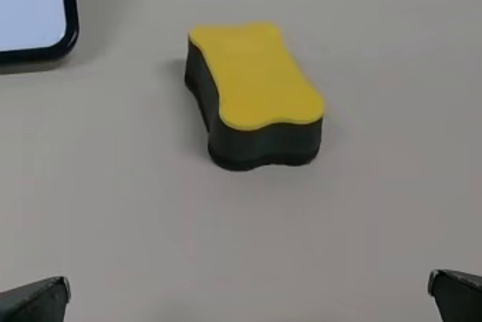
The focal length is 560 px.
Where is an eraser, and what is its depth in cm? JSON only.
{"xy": [260, 107], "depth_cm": 17.9}
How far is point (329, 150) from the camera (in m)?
0.196
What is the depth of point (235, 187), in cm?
18.2
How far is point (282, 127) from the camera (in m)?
0.177
